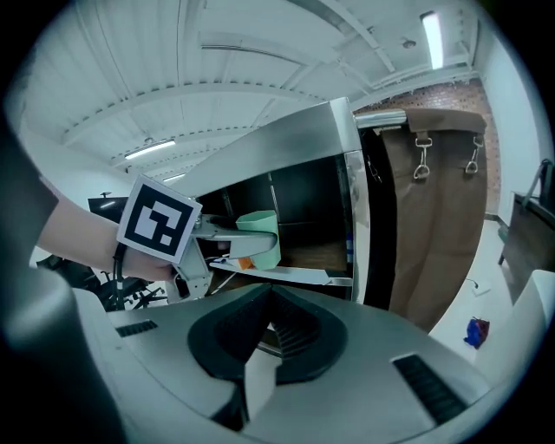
foreground pick, the cup seen at x=268, y=223 vs the spot at pixel x=186, y=178: the cup seen at x=268, y=223
the spot at pixel x=240, y=147 vs the spot at pixel x=177, y=162 nearer: the spot at pixel x=240, y=147
nearer of the spot at pixel x=171, y=282 and the spot at pixel x=201, y=164: the spot at pixel x=171, y=282
